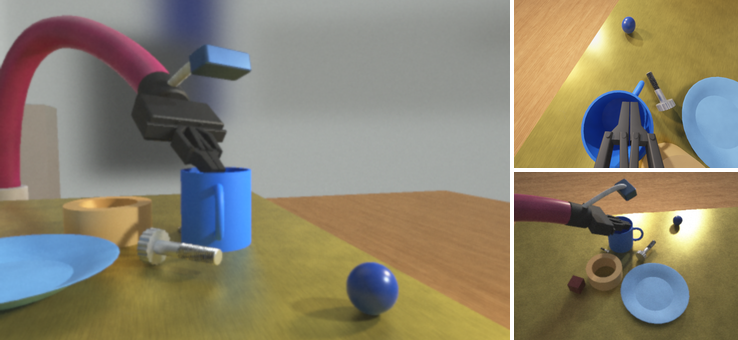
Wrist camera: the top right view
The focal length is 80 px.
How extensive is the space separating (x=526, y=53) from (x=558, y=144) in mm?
1447

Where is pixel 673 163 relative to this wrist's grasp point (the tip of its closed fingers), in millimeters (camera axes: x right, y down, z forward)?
(72, 99, 21)

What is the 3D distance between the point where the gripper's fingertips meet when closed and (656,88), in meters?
0.102

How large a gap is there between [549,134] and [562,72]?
1011 millimetres

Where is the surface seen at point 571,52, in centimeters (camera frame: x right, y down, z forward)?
(-67.8, -38.8, 104.9)

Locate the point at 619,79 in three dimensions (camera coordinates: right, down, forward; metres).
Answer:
(-0.016, -0.013, 0.221)

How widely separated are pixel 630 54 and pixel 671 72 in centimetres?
12.3

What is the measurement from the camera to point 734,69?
0.775 ft

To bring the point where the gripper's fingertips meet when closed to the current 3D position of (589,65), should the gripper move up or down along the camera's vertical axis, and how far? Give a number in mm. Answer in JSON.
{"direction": "up", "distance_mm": 81}

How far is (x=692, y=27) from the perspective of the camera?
26.9cm

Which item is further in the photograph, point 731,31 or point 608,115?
point 731,31

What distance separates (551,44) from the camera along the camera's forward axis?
1072 mm

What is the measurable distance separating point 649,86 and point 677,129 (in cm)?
11.7

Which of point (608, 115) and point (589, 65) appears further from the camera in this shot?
point (589, 65)

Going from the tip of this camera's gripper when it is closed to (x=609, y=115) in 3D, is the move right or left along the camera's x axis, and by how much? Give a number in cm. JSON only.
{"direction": "left", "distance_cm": 4.3}

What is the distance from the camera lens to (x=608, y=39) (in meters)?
0.250

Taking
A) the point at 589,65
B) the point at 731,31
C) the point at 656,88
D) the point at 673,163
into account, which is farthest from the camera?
the point at 731,31

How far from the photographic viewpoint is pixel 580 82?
0.709ft

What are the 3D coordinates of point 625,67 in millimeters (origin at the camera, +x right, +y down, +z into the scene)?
(-1, -43, 229)

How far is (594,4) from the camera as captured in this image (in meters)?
1.251

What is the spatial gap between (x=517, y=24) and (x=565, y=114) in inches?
72.14

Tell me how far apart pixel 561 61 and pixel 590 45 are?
103.6 cm

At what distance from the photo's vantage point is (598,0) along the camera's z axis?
4.183 ft

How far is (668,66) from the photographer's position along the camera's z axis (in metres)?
0.234

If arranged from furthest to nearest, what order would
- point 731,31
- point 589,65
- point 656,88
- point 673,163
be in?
point 731,31 → point 589,65 → point 656,88 → point 673,163

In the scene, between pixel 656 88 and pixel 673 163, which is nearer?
pixel 673 163

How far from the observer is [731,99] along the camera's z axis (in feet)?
0.687
